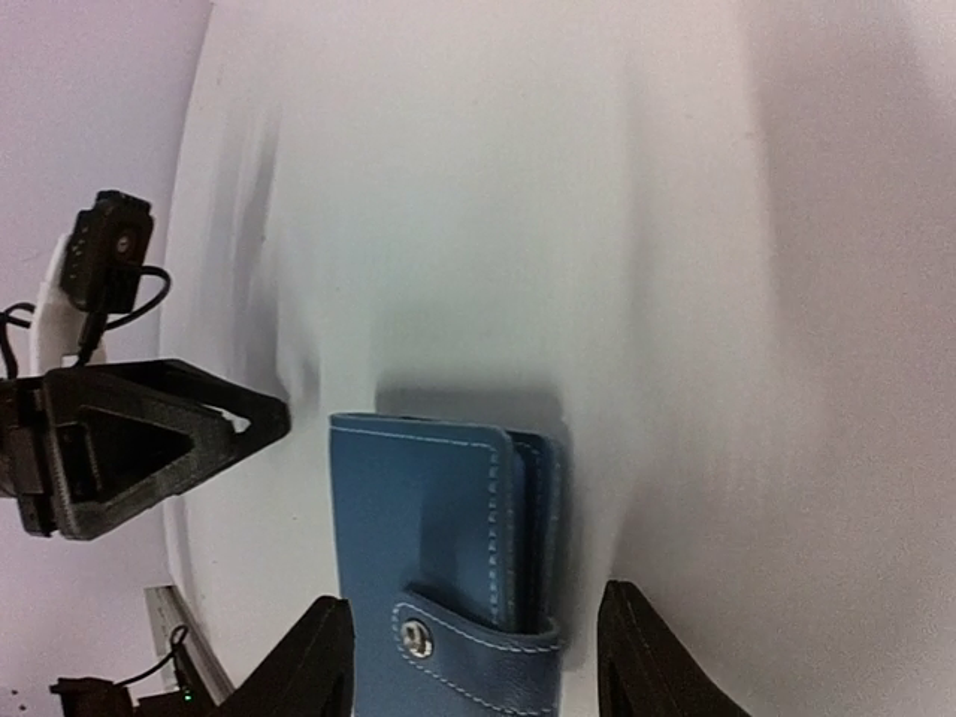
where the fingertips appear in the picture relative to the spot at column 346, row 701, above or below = above
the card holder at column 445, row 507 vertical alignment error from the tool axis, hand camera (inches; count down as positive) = -0.5
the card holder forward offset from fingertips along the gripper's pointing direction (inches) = 0.8
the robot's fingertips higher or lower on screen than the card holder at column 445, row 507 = lower
